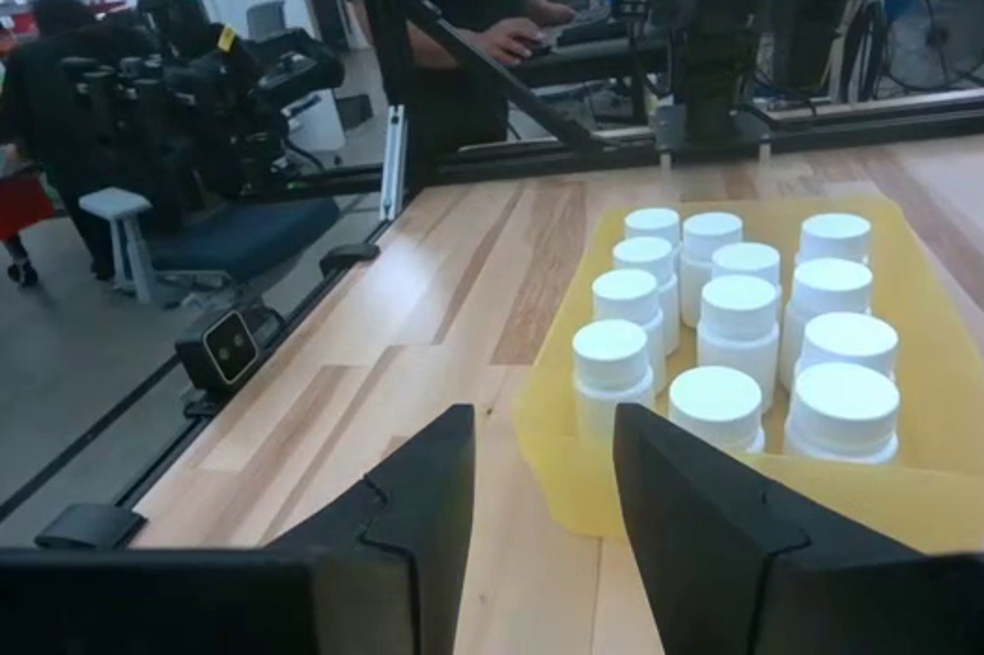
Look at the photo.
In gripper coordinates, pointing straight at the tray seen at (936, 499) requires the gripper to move down.
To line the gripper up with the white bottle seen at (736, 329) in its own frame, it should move 113 mm to the right and 53 mm down.
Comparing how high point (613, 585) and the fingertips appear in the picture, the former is lower.
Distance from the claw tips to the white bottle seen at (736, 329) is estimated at 224 mm.
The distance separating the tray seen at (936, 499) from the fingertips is 181 mm.
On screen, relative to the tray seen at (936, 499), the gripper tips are higher.
